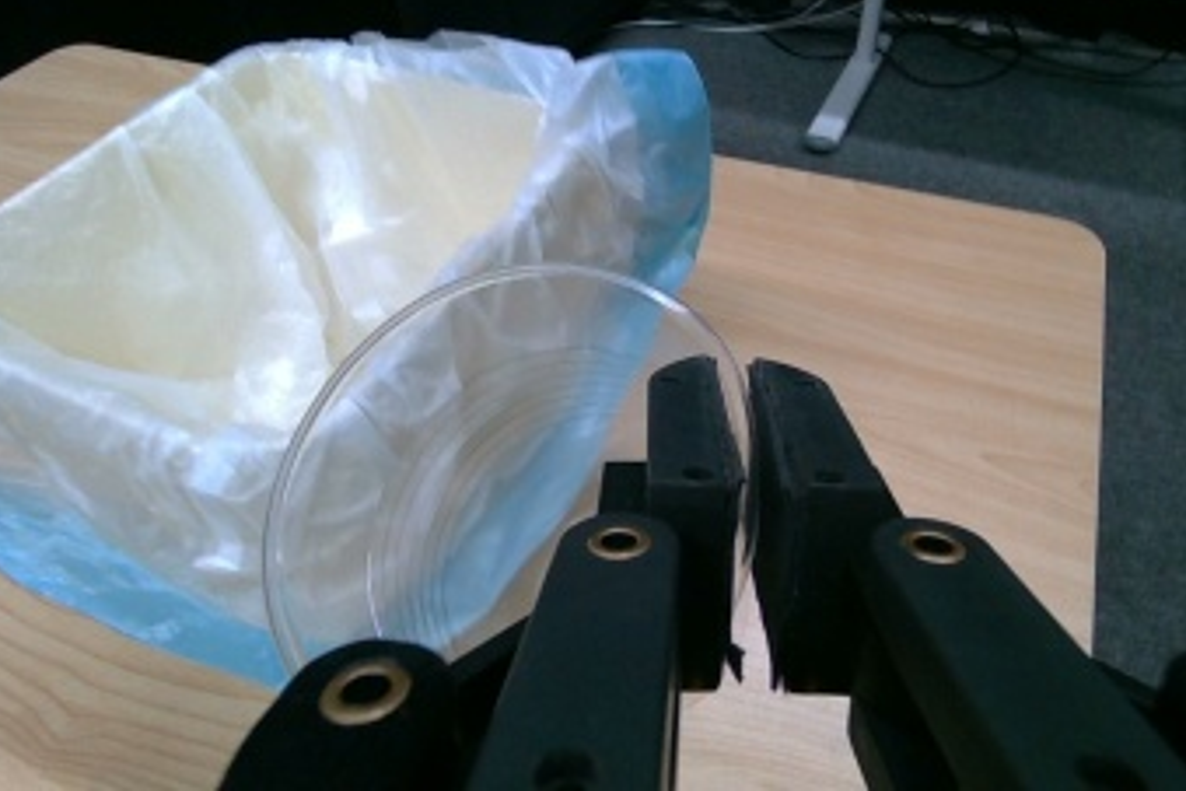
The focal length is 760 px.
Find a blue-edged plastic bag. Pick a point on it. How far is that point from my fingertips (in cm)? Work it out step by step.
Where the fingertips would meet: pixel (727, 415), depth ≈ 11.2 cm
Blue-edged plastic bag: pixel (155, 299), depth ≈ 26.9 cm
Forward = object depth - fingertip depth = 26.9 - 11.2 = 15.7 cm
Right of the fingertips ≈ -19.1 cm
Down from the fingertips ≈ -3.2 cm
Distance = sqrt(forward^2 + right^2 + down^2) = sqrt(15.7^2 + (-19.1)^2 + (-3.2)^2) = 24.9 cm
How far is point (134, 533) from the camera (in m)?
0.190
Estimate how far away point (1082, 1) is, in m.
1.791
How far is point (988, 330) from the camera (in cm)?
37.0
